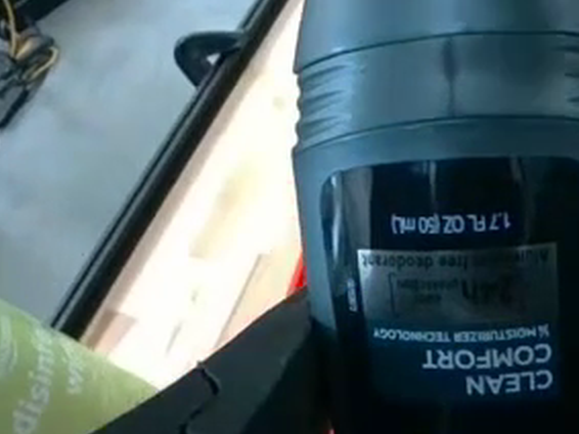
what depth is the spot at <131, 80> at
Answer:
The camera is 2731 millimetres from the spot at <131, 80>.
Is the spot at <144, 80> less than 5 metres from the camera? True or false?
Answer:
True
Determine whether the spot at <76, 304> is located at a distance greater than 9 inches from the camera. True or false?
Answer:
True
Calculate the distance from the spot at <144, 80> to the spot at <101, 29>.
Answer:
About 616 millimetres.
